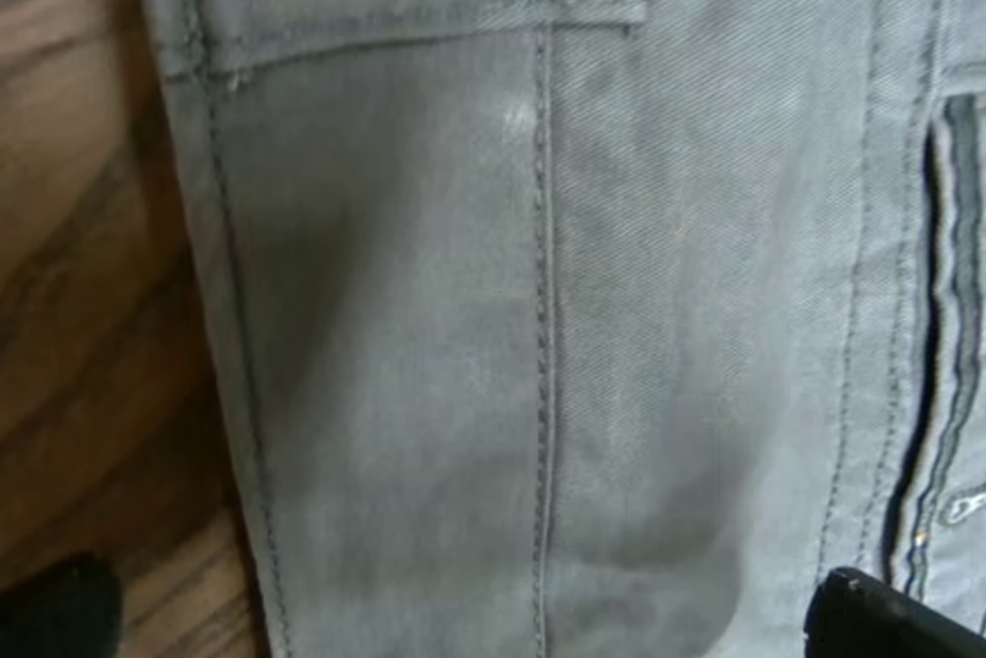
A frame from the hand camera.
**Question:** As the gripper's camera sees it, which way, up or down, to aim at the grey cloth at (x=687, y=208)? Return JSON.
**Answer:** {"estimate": "up"}

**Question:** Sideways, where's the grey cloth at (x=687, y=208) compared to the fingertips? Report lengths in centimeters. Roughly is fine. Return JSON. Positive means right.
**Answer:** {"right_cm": 3}

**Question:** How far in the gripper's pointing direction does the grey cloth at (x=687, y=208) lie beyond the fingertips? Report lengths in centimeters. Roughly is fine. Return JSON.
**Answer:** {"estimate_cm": 4}

